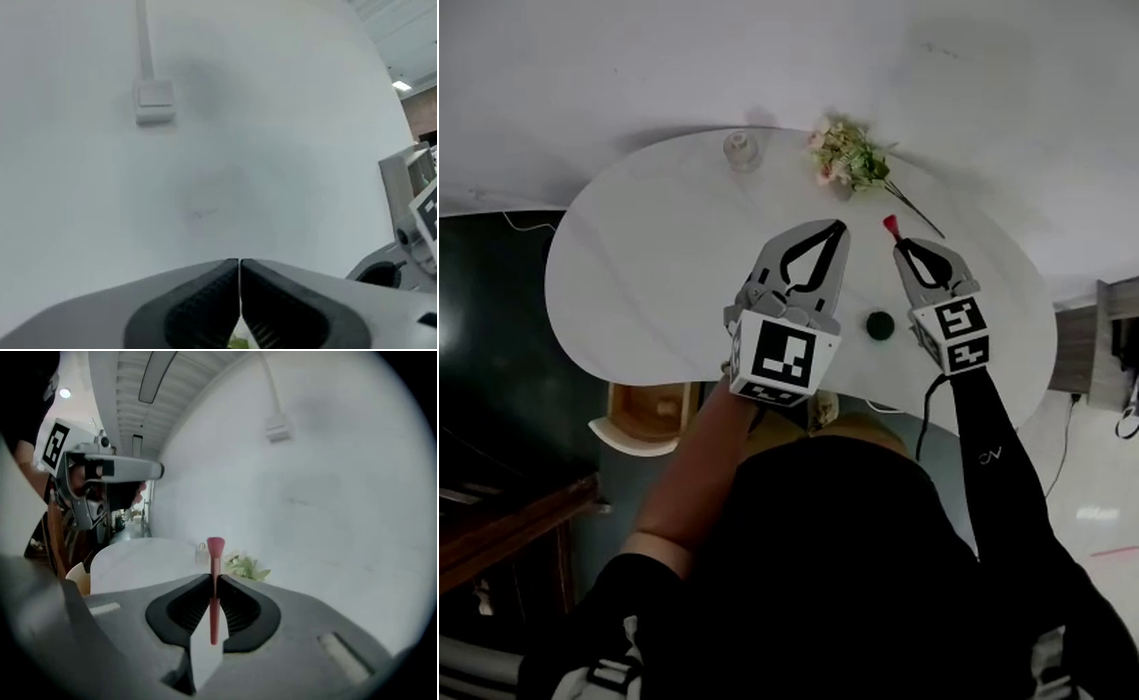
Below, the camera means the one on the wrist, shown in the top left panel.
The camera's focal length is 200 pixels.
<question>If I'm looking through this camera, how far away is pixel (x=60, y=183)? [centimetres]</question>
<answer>34.1 centimetres</answer>
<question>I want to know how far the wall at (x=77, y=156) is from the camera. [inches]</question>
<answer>14.2 inches</answer>
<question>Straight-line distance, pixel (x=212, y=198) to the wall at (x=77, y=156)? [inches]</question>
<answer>11.7 inches</answer>
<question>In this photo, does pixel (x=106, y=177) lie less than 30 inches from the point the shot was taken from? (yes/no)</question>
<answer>yes</answer>
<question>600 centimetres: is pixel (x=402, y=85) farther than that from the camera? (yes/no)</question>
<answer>no</answer>
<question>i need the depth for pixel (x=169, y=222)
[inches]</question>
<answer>16.3 inches</answer>
